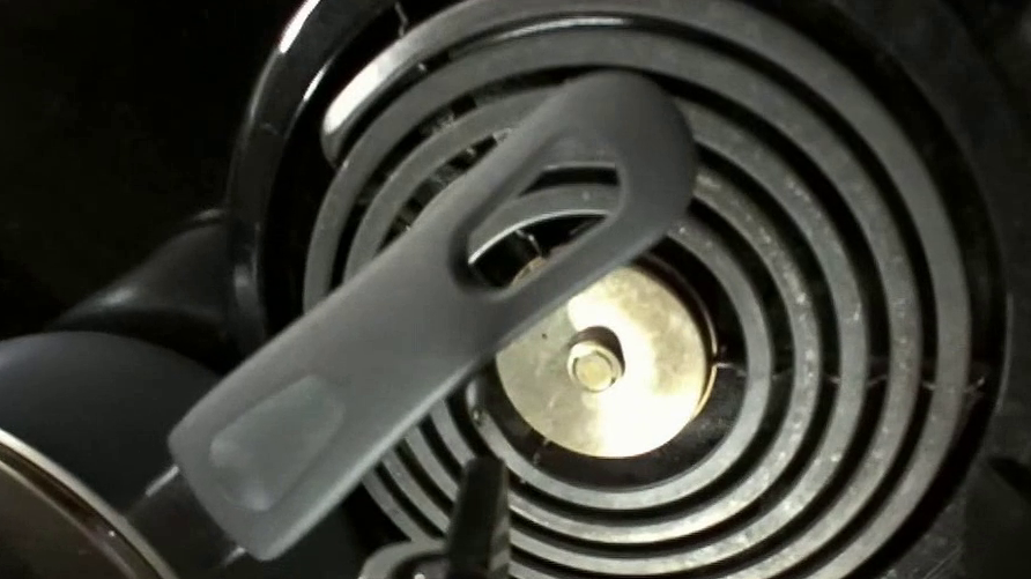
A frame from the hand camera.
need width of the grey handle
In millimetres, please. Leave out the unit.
27
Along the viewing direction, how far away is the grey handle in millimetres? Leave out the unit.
177
